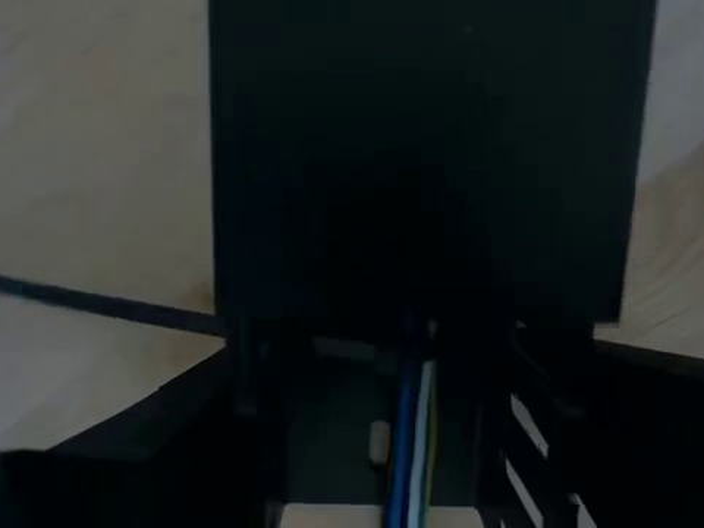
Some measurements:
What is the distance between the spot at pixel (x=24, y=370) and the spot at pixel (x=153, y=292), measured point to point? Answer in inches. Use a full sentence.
The spot at pixel (x=153, y=292) lies at a distance from the spot at pixel (x=24, y=370) of about 1.4 inches.
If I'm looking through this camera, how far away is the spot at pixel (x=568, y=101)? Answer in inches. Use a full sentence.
The spot at pixel (x=568, y=101) is at a depth of 2.5 inches.
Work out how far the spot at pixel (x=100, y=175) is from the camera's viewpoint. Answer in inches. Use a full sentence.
The spot at pixel (x=100, y=175) is at a depth of 4.1 inches.
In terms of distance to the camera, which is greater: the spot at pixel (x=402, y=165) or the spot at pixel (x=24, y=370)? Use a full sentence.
Checking the spot at pixel (x=402, y=165) against the spot at pixel (x=24, y=370), the farther from the camera turns out to be the spot at pixel (x=24, y=370).
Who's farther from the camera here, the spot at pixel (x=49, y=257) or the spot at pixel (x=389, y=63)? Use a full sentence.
Ranking the spot at pixel (x=49, y=257) and the spot at pixel (x=389, y=63) by depth, the farther comes out as the spot at pixel (x=49, y=257).
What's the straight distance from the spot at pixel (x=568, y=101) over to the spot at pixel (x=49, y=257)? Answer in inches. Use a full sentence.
A straight line from the spot at pixel (x=568, y=101) to the spot at pixel (x=49, y=257) would be 4.3 inches long.
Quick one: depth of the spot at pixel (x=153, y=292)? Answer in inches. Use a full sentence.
Measured from the camera, the spot at pixel (x=153, y=292) is 4.3 inches away.
